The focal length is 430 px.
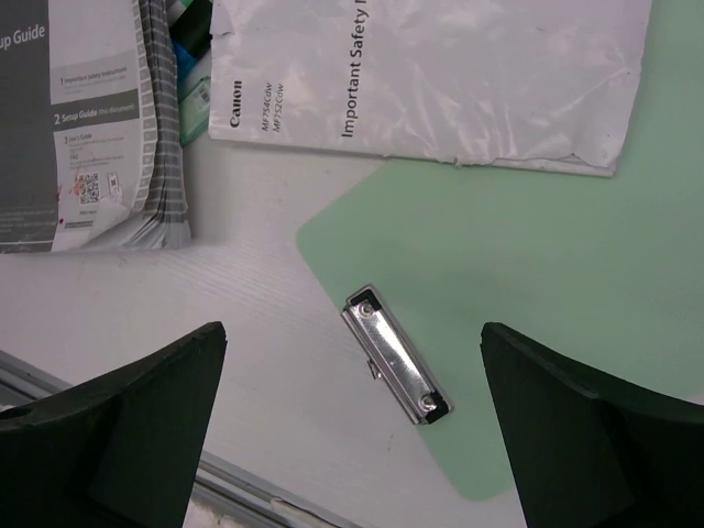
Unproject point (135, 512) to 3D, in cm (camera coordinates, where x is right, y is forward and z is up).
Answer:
(-4.7, 9.0, -5.2)

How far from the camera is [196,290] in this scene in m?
0.317

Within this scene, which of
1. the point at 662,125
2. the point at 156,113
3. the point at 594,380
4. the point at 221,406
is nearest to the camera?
the point at 594,380

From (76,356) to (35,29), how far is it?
0.810ft

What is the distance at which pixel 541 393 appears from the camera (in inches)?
4.03

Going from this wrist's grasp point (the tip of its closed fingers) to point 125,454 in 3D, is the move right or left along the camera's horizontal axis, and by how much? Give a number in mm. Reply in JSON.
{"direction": "left", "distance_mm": 45}

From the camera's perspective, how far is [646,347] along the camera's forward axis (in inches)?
9.85

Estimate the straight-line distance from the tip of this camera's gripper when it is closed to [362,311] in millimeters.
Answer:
137

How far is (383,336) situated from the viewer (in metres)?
0.284

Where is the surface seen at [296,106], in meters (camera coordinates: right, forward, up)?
(-0.040, 0.286, 0.107)

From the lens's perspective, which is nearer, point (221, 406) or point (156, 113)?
point (156, 113)

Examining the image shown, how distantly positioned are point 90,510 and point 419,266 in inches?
8.84

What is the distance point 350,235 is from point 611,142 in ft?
0.539

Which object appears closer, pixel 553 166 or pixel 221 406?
pixel 553 166

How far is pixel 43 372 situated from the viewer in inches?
14.06

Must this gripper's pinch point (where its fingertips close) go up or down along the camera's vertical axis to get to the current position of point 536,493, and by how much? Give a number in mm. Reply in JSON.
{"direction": "down", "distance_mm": 33}

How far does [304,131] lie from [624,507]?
26.5 centimetres

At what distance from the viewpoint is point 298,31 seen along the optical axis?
274 millimetres

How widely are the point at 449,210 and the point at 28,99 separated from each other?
0.313m

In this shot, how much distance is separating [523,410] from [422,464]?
196 mm

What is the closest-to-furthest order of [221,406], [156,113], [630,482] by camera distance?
[630,482], [156,113], [221,406]

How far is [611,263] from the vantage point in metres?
0.252

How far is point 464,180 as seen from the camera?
269 millimetres

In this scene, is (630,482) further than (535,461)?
No

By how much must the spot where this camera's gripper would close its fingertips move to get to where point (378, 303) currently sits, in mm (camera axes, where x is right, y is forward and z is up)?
(16, 133, 0)

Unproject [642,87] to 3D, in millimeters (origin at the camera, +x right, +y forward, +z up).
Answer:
(162, 243, 102)

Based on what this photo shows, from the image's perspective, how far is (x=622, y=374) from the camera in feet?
0.834
